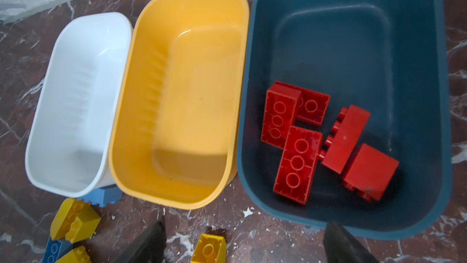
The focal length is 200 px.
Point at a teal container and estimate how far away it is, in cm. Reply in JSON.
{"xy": [347, 35], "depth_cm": 23.9}
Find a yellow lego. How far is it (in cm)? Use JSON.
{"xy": [209, 255], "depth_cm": 22.8}
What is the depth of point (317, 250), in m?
0.214
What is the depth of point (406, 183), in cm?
18.2
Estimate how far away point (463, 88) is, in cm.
20.0
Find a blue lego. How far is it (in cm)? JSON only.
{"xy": [105, 195], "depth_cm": 27.9}
